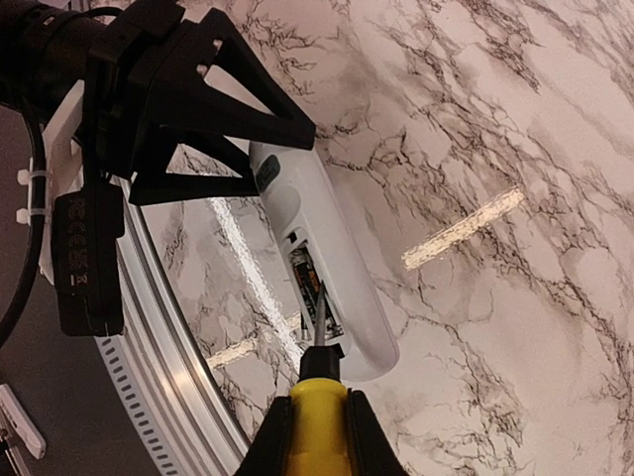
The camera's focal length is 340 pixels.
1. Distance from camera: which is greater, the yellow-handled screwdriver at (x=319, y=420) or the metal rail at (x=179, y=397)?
metal rail
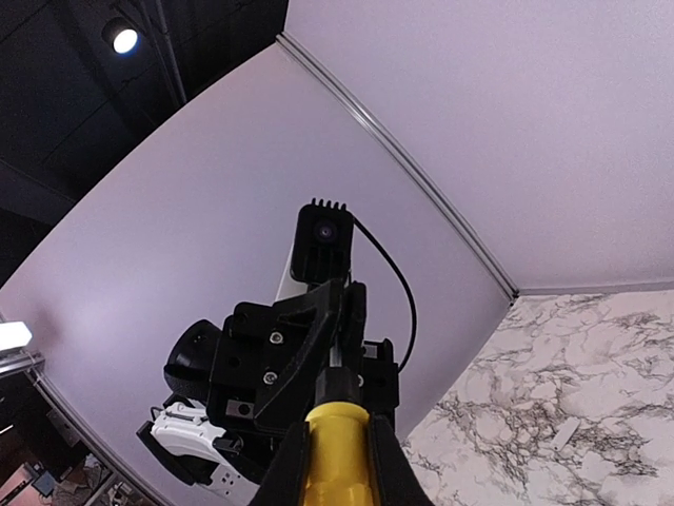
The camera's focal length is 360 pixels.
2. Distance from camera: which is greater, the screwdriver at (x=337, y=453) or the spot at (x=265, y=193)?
spot at (x=265, y=193)
